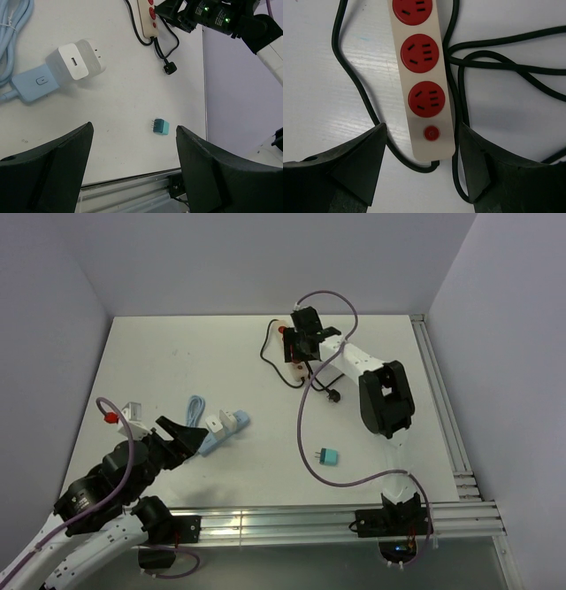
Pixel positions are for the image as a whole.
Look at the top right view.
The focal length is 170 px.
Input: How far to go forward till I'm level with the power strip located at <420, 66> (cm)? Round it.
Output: 5 cm
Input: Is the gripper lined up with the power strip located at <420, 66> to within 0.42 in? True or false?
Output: false
